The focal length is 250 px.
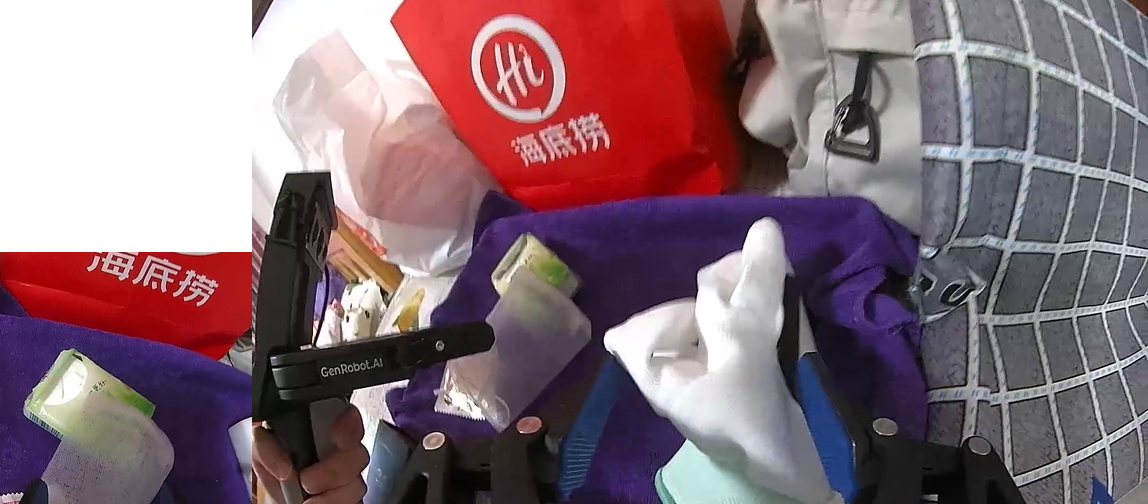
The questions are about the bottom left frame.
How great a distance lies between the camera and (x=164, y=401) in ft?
0.716

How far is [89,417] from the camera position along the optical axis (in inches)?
5.94

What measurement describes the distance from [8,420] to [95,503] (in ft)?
0.256

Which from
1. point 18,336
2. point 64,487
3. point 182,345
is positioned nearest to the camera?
point 64,487

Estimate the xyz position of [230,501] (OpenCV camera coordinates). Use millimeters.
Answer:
(96, 106, 192)

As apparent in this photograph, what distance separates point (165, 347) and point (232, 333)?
0.236 ft

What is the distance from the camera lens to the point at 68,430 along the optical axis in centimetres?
14.6

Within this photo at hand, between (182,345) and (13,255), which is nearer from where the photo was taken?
(13,255)

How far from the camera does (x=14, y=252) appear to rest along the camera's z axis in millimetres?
152

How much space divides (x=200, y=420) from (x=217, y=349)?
0.074 m

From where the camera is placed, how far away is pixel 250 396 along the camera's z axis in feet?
0.834

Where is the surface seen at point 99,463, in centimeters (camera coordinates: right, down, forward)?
(-1.6, 5.2, 14.6)

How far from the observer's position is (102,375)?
0.171 metres

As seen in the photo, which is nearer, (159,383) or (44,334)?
(44,334)

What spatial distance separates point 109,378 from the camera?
0.173 meters

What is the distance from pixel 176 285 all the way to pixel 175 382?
3.47 inches

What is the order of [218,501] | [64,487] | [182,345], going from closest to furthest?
[64,487] → [218,501] → [182,345]

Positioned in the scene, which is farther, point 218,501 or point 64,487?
point 218,501

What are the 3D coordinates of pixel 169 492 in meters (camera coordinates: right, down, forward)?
(0.019, 0.049, 0.100)

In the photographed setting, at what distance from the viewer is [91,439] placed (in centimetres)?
14.7

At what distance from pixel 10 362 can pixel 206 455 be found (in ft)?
0.583

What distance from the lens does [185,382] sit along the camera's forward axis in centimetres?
23.0

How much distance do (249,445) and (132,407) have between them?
0.126m
